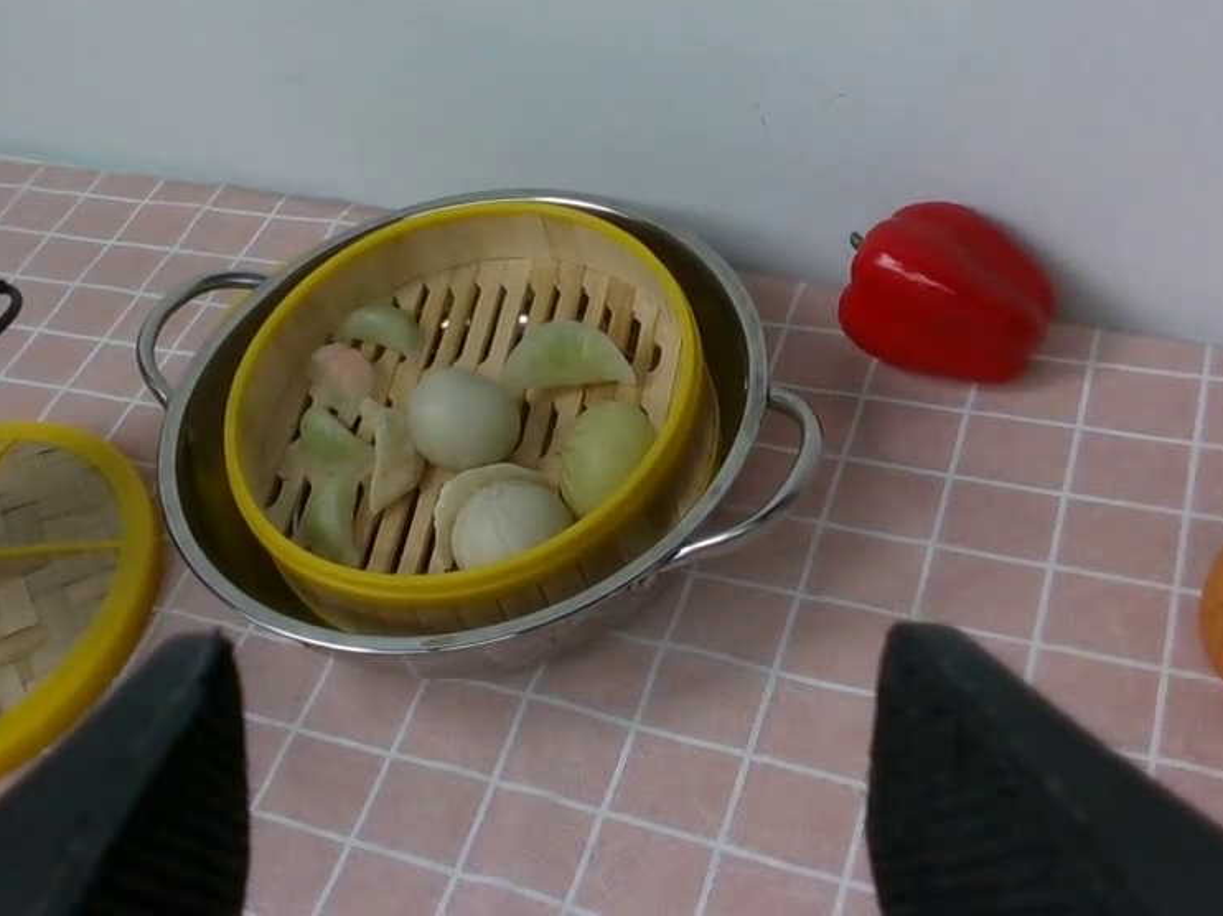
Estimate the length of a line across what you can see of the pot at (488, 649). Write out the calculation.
Physical size ~ 27.3 cm
Edges: (172, 535), (764, 338)
Apparent size = sqrt((764 - 172)**2 + (535 - 338)**2) = 624 px
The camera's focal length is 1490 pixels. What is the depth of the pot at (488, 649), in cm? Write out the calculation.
Depth = focal length * physical size / apparent size = 1490 * 27.3 / 624 = 65.2 cm
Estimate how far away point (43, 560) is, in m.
0.726
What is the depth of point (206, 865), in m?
0.105
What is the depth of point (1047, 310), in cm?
68.9
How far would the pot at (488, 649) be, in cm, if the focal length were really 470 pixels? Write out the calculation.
Depth = focal length * physical size / apparent size = 470 * 27.3 / 624 = 20.6 cm
